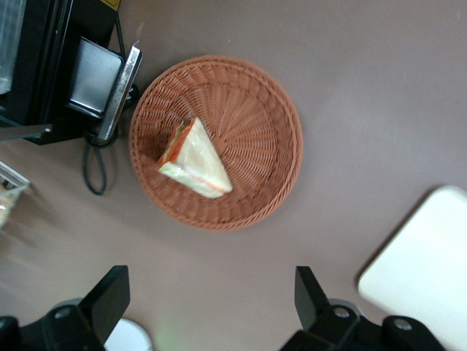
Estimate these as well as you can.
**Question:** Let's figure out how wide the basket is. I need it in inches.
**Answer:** 11.4 inches

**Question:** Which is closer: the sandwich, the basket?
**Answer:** The sandwich, it seems.

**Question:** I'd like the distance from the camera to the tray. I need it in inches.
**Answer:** Roughly 21.8 inches.

